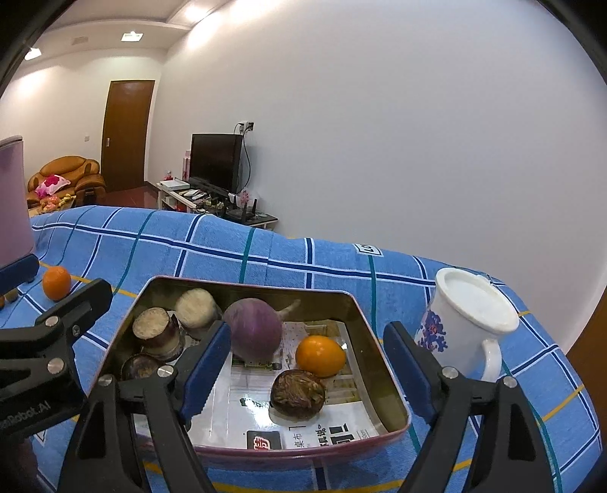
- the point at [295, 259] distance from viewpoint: 0.27 m
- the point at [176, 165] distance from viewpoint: 2.41 m
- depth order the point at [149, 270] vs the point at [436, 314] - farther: the point at [149, 270]
